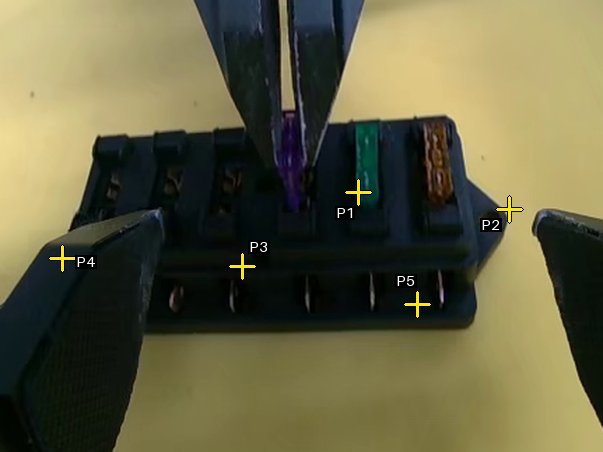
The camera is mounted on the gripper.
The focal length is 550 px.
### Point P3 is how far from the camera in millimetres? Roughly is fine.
Roughly 133 millimetres

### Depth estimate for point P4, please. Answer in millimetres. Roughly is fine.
Roughly 73 millimetres

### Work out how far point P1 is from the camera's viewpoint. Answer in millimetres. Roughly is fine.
Roughly 129 millimetres

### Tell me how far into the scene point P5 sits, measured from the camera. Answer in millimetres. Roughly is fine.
Roughly 136 millimetres

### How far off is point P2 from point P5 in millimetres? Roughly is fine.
Roughly 40 millimetres

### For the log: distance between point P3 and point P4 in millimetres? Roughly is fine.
Roughly 63 millimetres

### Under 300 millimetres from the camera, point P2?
Yes

